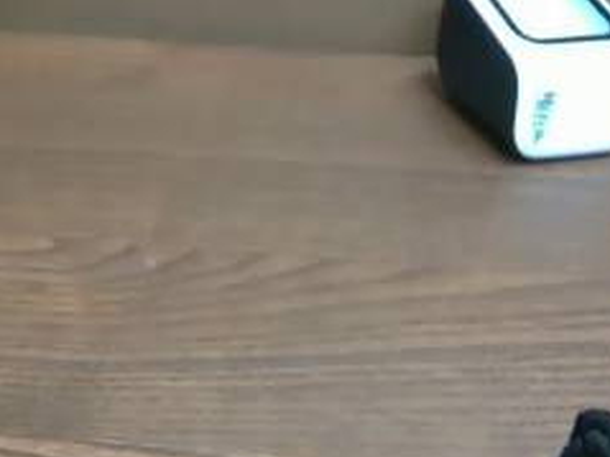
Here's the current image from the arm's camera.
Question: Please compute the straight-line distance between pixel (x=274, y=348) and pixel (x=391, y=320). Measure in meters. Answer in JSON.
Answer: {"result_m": 0.058}

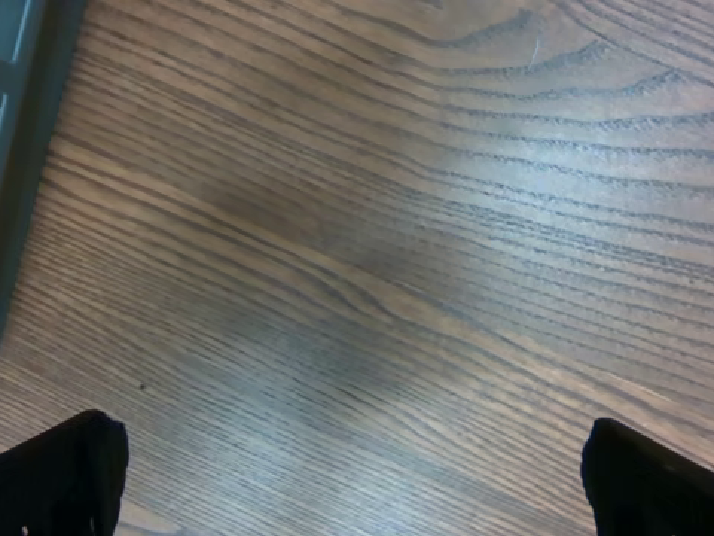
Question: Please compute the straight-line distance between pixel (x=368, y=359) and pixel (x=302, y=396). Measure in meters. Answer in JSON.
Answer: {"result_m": 0.036}

